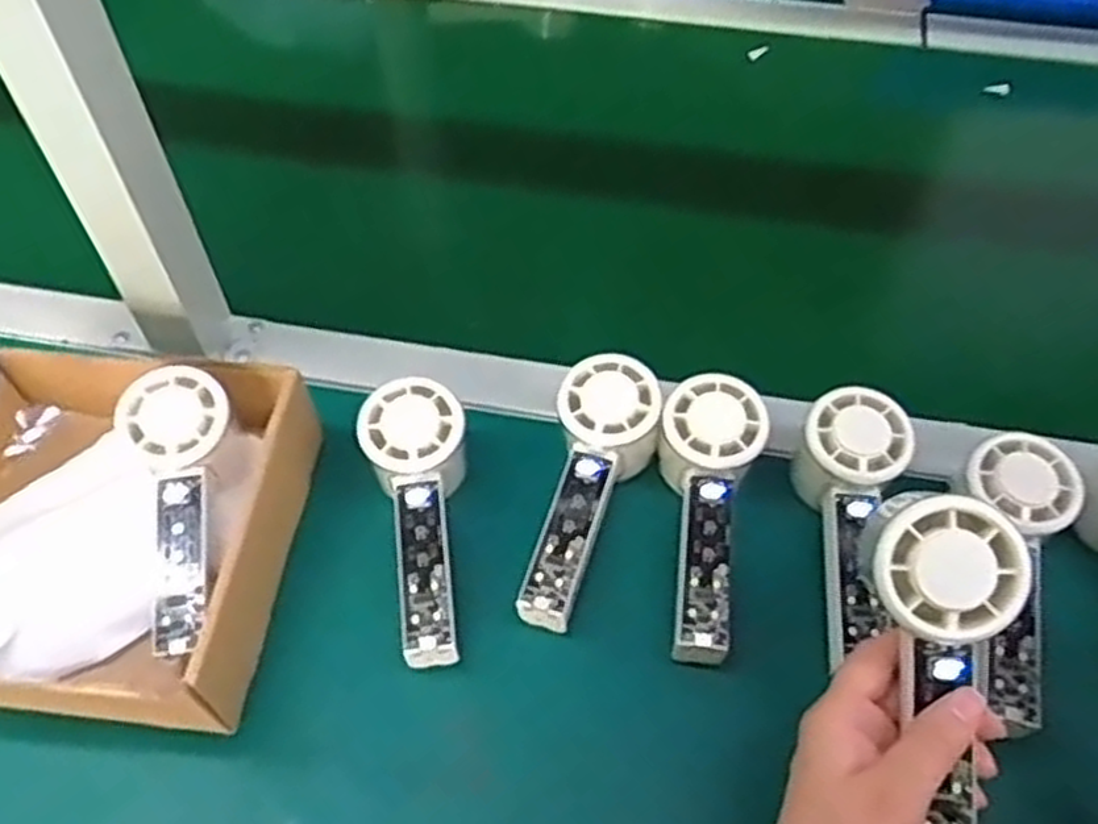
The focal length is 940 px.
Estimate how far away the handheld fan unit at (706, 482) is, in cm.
52.1
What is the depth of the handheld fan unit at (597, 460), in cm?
52.7
